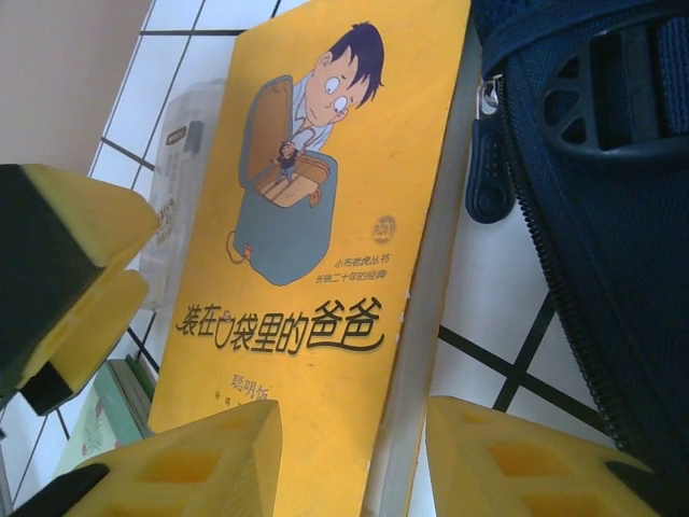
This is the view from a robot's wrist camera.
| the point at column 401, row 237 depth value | 5 in |
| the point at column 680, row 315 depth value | 3 in |
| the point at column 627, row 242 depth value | 3 in |
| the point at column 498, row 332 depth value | 5 in |
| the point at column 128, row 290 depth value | 9 in |
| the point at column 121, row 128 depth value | 14 in |
